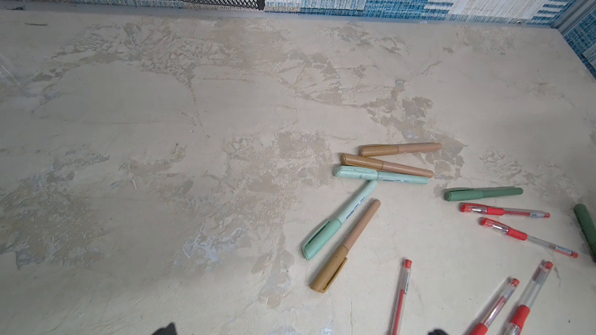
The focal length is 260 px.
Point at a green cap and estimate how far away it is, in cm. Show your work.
Pixel: (311, 248)
Edges: (304, 255), (338, 220)
Size in the image = sqrt((338 - 304)^2 + (255 - 220)^2) = 49 px
Actual size ≈ 5.7 cm
Distance from the camera = focal length * actual size / size in the image = 260 * 5.7 / 49 = 30.2 cm
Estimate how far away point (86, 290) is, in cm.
24.5
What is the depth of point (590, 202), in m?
0.426
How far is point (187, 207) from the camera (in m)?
0.293
